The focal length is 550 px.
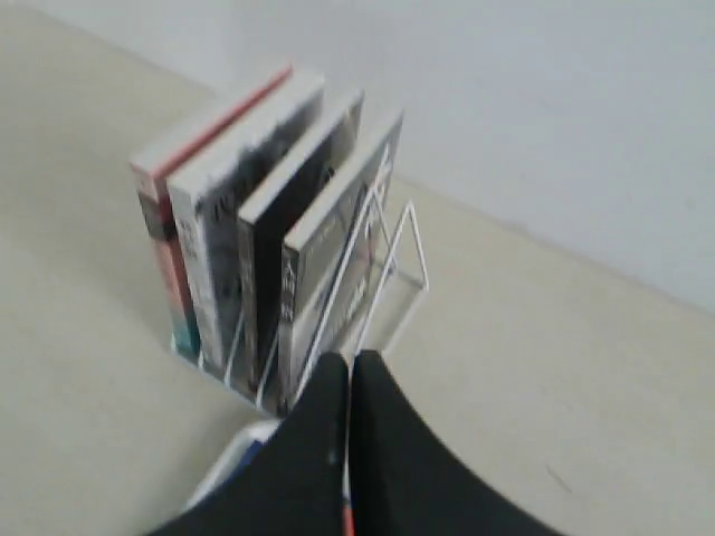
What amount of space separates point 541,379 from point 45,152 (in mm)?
600

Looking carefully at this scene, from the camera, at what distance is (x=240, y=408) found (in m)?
0.462

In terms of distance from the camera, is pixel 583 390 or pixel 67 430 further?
pixel 583 390

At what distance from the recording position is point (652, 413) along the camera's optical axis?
48.5cm

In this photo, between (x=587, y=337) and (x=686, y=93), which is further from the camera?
(x=587, y=337)

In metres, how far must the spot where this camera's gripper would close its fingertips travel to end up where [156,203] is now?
0.262

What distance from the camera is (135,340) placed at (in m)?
0.499

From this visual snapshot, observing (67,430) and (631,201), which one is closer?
(67,430)

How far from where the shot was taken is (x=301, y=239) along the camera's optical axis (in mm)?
306

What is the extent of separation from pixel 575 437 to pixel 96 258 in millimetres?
477

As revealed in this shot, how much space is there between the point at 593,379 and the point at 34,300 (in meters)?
0.521

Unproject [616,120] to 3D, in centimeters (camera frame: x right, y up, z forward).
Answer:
(22.5, 10.8, 48.1)

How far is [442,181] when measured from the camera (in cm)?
62.9

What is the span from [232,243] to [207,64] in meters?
0.405

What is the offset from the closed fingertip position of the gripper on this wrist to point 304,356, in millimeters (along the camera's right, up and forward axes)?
(-38, -53, 297)

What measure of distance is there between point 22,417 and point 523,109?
50.6cm

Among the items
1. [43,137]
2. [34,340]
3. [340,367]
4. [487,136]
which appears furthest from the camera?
[43,137]

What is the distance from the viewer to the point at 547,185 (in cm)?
56.1

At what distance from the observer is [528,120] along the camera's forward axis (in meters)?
0.523

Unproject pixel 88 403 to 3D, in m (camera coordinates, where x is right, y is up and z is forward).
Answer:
(-0.220, -0.131, 0.457)

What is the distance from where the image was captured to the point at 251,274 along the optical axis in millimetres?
346

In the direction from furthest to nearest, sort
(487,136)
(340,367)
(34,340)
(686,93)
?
(487,136)
(34,340)
(686,93)
(340,367)

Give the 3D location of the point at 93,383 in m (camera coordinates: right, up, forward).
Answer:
(-0.222, -0.117, 0.470)

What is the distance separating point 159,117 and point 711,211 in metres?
0.619

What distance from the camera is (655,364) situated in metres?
0.518

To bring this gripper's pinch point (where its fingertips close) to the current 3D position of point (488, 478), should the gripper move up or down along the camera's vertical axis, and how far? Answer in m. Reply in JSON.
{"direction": "down", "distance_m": 0.152}

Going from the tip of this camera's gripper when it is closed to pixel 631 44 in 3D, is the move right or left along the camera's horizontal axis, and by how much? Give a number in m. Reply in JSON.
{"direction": "right", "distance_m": 0.216}
